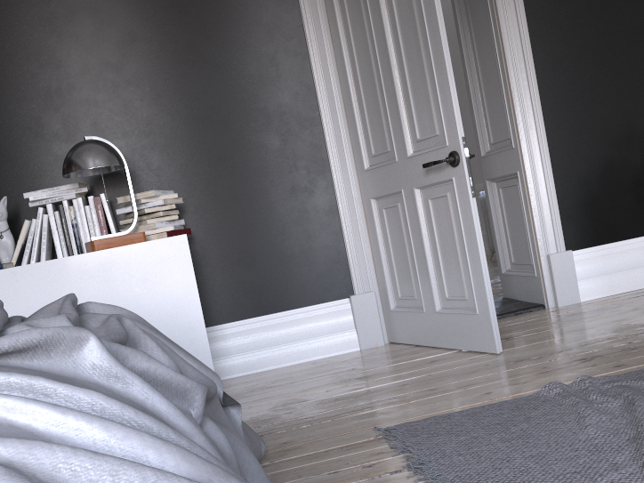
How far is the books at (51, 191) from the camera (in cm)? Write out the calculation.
Endpoints: (23, 196), (87, 186)
Physical span ≈ 35.8 cm
Span in pixels = sqrt((87 - 23)^2 + (196 - 186)^2) = 65 px
Focal length ≈ 790 px
Distance from the camera = focal length * physical span / span in pixels = 790 * 35.8 / 65 = 435.1 cm
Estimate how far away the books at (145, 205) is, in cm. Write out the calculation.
Endpoints: (117, 214), (181, 198)
Physical span ≈ 37.1 cm
Span in pixels = sqrt((181 - 117)^2 + (214 - 198)^2) = 66 px
Distance from the camera = focal length * physical span / span in pixels = 790 * 37.1 / 66 = 444.1 cm
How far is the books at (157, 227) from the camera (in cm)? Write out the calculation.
Endpoints: (136, 228), (184, 223)
Physical span ≈ 27.3 cm
Span in pixels = sqrt((184 - 136)^2 + (228 - 223)^2) = 48 px
Distance from the camera = focal length * physical span / span in pixels = 790 * 27.3 / 48 = 449.3 cm
